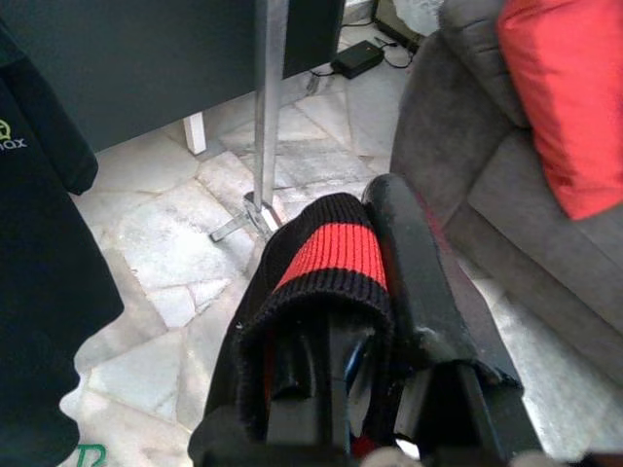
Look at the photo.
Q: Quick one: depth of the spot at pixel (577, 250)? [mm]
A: 619 millimeters
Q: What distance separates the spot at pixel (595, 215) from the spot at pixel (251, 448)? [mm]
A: 675 millimeters
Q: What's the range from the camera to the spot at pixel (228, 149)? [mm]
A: 1075 millimeters
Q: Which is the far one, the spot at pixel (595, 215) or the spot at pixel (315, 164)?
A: The spot at pixel (315, 164)
